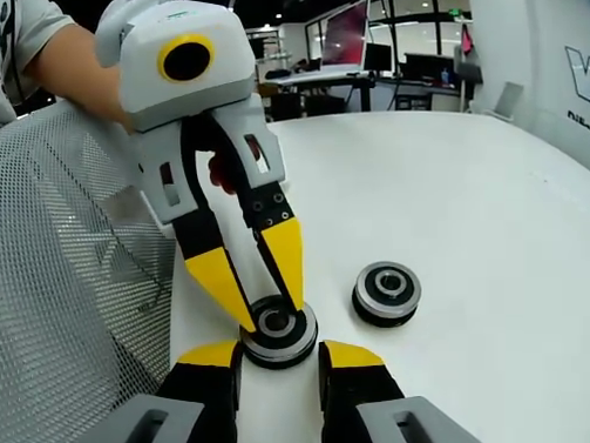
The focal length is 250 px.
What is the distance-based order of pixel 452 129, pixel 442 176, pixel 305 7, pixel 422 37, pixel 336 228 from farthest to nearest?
pixel 305 7 > pixel 422 37 > pixel 452 129 > pixel 442 176 > pixel 336 228

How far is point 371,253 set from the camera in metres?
0.187

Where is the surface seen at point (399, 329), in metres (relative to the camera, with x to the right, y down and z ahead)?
(0.064, 0.066, 0.132)

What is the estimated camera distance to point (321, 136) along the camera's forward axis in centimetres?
43.3

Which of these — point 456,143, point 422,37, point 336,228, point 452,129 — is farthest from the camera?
point 422,37

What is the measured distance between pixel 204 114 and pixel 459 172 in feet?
1.105

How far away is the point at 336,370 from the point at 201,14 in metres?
0.168

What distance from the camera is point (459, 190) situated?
257mm

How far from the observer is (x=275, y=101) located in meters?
3.209

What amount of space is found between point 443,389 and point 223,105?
0.206m

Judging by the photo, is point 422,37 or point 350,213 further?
point 422,37

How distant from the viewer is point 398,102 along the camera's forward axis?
5.751ft

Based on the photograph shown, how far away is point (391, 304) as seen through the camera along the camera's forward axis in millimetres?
128

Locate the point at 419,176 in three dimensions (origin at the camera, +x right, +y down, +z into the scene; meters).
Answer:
(0.160, -0.056, 0.288)

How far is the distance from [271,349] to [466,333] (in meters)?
0.122

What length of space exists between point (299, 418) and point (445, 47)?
12.620 feet

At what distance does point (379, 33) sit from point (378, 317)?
4597 millimetres

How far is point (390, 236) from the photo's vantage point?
0.201m

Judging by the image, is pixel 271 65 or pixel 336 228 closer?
pixel 336 228

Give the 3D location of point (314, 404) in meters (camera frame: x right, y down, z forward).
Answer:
(0.012, 0.093, 0.101)

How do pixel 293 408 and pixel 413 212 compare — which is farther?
pixel 413 212

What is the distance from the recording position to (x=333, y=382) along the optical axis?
7.2 cm

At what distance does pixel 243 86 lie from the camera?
12.2 centimetres
